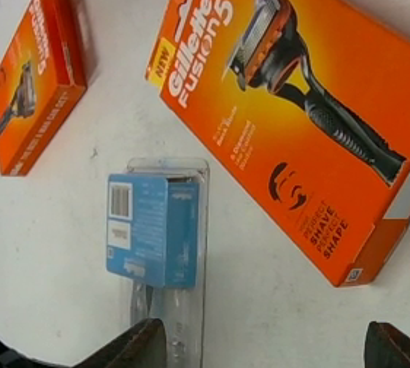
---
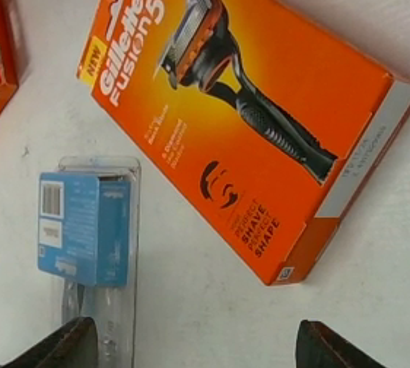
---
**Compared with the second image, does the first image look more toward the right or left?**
left

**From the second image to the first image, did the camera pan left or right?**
left

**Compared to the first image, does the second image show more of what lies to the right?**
yes

